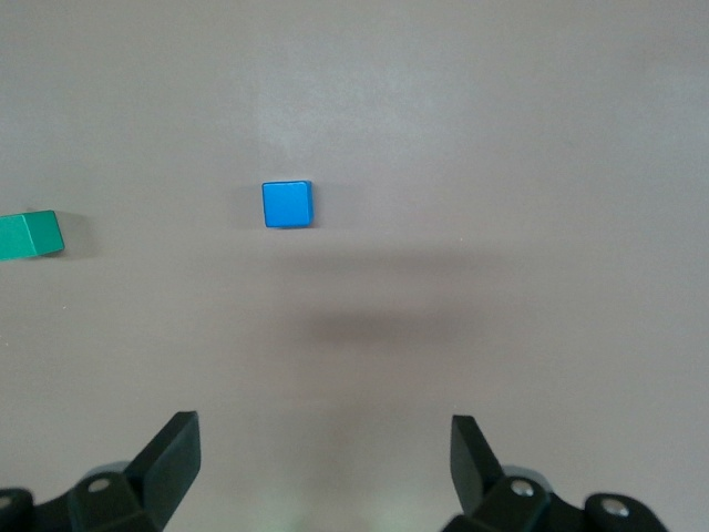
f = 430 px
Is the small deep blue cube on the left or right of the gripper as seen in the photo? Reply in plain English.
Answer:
That's left.
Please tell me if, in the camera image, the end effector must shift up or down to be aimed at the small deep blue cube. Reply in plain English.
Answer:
Up.
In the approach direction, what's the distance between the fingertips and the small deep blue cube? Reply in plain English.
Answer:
About 326 millimetres, forward only.
